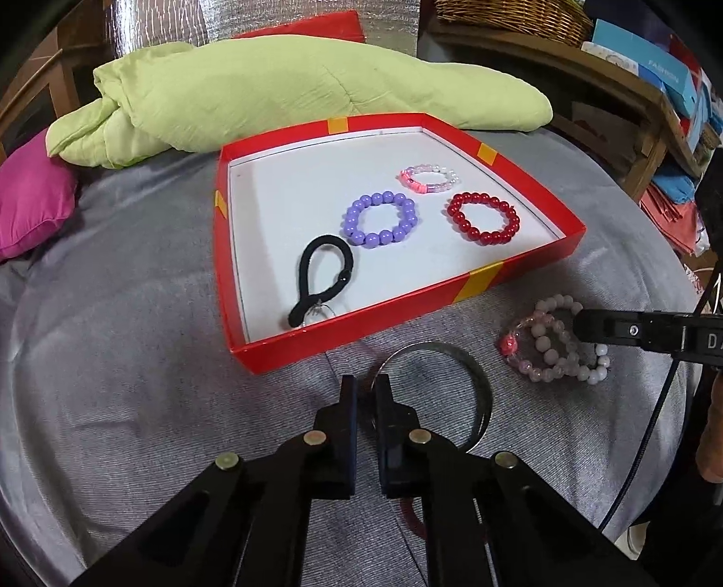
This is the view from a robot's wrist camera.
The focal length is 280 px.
the surface at [470, 285] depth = 15 cm
the surface at [491, 466] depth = 6 cm
the surface at [234, 226] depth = 21 cm
the surface at [162, 136] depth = 24 cm
